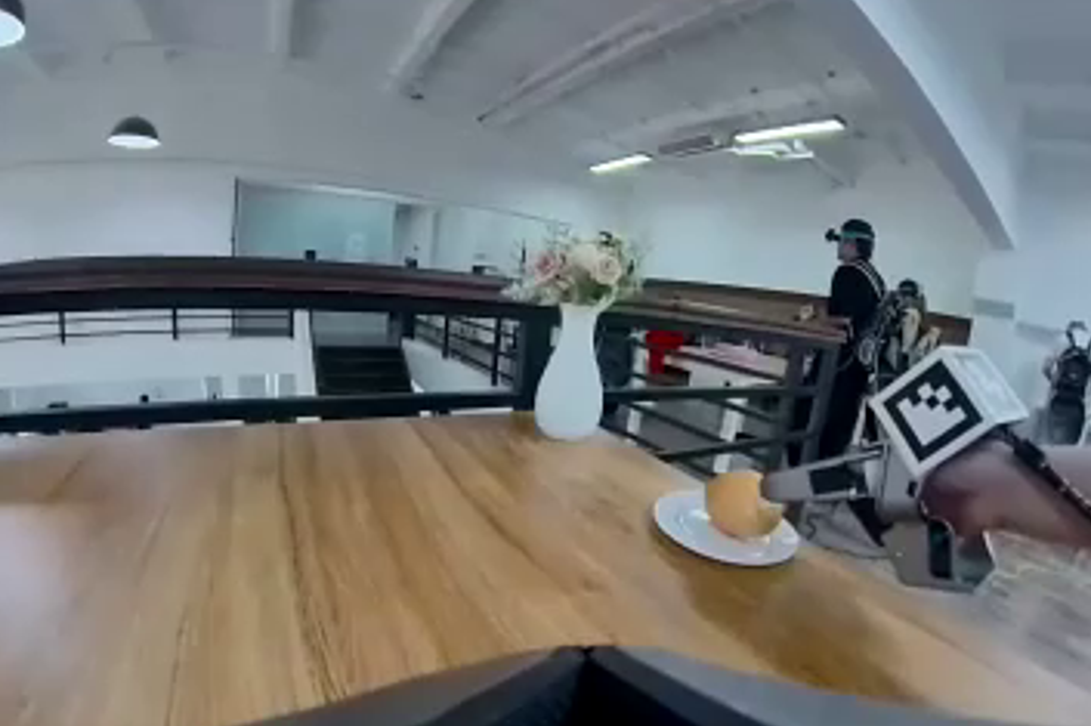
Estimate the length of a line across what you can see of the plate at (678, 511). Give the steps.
True span ≈ 15.5 cm
Opposite edges: (655, 504), (790, 558)
Span in pixels = √((790 − 655)² + (558 − 504)²) = 145 px
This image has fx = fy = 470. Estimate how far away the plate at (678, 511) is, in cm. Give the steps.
Distance from the camera = focal length × true span / span in pixels = 470 × 15.5 / 145 = 50.2 cm
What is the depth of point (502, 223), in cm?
678.5
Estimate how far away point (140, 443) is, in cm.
49.6
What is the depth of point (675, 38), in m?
3.60
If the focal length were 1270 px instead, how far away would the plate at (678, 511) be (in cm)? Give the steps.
Distance from the camera = focal length × true span / span in pixels = 1270 × 15.5 / 145 = 135.8 cm
